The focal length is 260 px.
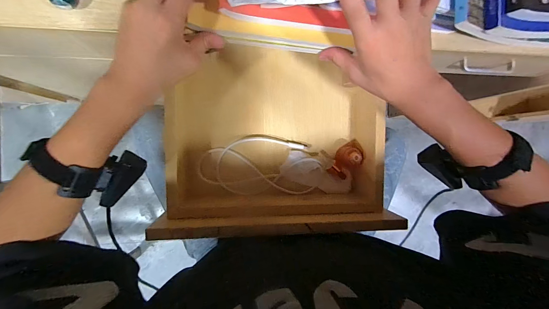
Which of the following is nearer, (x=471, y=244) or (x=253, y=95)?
(x=471, y=244)

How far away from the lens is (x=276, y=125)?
1.569 feet

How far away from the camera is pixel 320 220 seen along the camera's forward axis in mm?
409

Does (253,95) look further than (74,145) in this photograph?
Yes

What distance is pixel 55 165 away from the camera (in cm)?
25.7

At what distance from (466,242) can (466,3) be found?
0.281 meters

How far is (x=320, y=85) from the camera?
1.598 feet

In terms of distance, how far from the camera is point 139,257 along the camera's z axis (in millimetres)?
1006

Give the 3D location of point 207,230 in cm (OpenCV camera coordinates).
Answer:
(-9.4, 10.7, 36.5)

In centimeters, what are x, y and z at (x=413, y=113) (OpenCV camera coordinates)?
(15.9, -4.7, 29.7)

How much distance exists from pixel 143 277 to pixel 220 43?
1005mm

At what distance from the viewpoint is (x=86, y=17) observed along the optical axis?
11.91 inches

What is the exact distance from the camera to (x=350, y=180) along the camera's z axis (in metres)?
0.486

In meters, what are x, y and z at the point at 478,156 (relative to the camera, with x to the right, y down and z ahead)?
(0.230, 0.002, 0.293)

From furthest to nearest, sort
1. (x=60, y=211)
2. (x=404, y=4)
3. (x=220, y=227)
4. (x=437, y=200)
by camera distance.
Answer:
(x=437, y=200) > (x=220, y=227) > (x=60, y=211) > (x=404, y=4)

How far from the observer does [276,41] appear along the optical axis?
328 millimetres

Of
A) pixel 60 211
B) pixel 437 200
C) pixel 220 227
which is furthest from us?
pixel 437 200

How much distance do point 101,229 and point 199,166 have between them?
2.663ft

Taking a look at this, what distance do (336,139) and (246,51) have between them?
0.232 m

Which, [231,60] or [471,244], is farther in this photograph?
[231,60]

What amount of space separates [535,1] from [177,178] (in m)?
0.516

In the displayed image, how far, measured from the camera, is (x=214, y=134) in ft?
1.526

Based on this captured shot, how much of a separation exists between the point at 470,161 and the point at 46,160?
451 millimetres
